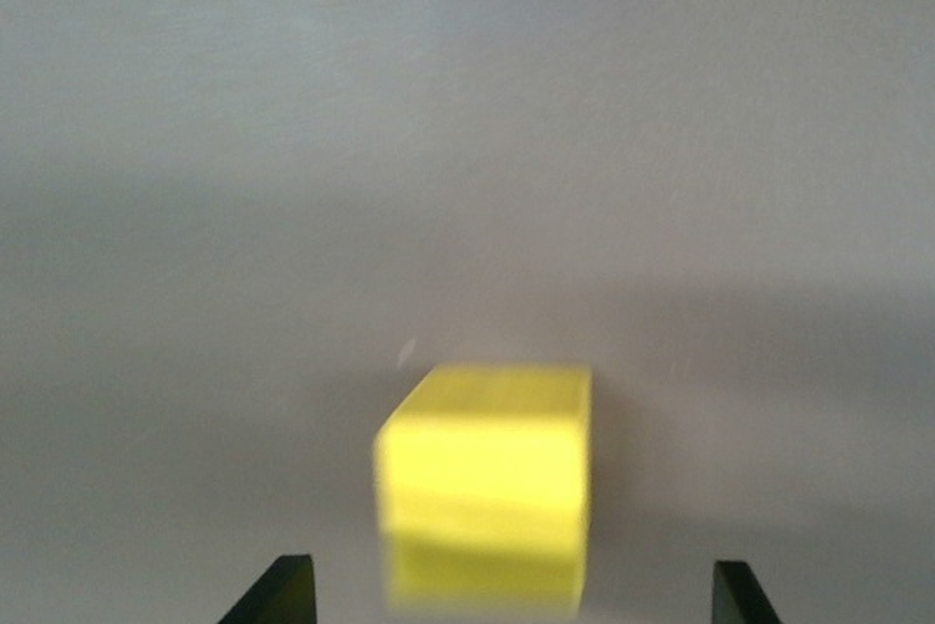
Q: For alignment with the yellow block at (480, 458), how should the TCP move across and up or down in its own frame, in cm? Answer in a sentence.
A: Move 0.9 cm left and 3.0 cm up to align with the yellow block at (480, 458).
Q: Give the depth of the yellow block at (480, 458) relative to the camera. I need it in cm. Tell me briefly.
A: About 16.1 cm.
